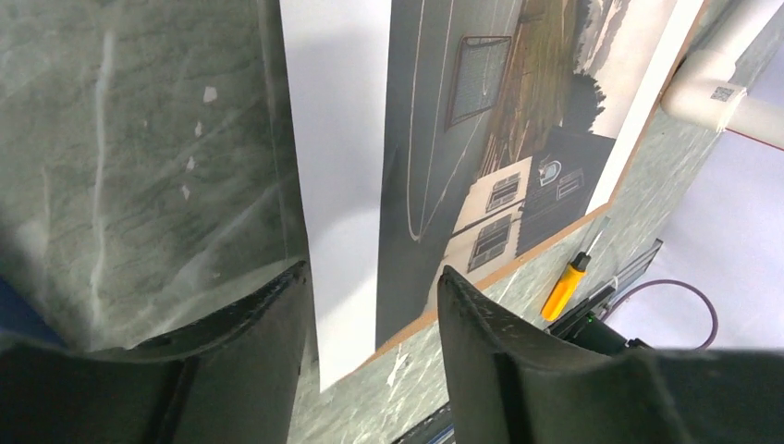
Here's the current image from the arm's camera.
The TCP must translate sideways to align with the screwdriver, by 18.8 cm to the right.
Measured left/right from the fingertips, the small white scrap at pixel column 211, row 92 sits 4.2 cm to the left.
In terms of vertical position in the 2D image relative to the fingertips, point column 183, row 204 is further up.
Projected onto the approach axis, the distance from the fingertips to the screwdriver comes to 13.4 cm.
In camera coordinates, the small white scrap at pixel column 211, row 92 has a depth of 10.6 cm.
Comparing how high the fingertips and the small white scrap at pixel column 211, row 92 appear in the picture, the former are lower.
